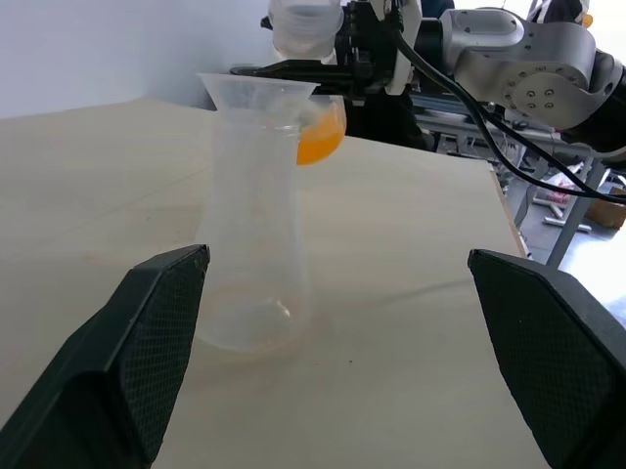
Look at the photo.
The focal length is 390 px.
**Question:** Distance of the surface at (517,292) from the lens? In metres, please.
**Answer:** 0.079m

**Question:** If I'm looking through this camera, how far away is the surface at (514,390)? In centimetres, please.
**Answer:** 7.9cm

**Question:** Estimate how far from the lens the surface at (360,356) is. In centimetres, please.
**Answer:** 23.6cm

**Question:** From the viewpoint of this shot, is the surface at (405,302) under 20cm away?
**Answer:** nope

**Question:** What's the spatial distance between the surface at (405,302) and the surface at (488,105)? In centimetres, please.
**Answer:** 17.7cm

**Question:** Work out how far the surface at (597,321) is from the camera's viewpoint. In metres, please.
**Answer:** 0.063m

